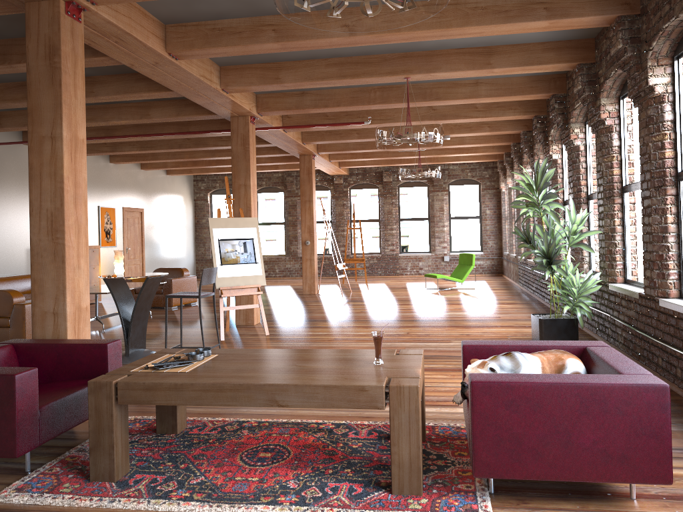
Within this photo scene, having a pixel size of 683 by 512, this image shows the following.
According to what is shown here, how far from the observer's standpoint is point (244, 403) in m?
2.99

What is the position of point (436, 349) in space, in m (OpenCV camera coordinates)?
(1.05, 1.33, 6.55)

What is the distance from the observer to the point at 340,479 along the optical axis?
121 inches

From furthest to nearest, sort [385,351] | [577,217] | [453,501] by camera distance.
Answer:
[577,217] → [385,351] → [453,501]

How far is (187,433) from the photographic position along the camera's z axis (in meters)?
3.86

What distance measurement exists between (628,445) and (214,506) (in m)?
1.92

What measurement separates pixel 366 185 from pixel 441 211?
2361 mm

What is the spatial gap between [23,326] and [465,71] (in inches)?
238

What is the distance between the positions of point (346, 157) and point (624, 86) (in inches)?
342

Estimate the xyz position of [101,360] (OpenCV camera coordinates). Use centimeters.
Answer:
(-163, 89, 401)

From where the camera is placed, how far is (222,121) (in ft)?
33.7

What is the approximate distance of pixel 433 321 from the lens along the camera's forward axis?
8628 millimetres

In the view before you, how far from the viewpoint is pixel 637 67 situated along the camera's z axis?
5083mm

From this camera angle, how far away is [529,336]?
7169mm

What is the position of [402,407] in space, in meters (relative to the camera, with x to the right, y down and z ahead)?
(0.30, 0.87, 2.87)

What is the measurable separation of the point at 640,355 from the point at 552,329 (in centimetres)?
113

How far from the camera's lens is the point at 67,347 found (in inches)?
160

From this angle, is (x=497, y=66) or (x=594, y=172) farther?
(x=594, y=172)

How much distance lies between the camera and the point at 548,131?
930 centimetres

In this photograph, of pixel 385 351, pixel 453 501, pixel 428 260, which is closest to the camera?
pixel 453 501

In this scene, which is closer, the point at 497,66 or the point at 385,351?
the point at 385,351

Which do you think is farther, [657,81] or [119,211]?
[119,211]

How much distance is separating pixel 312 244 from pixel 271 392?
10.0 meters
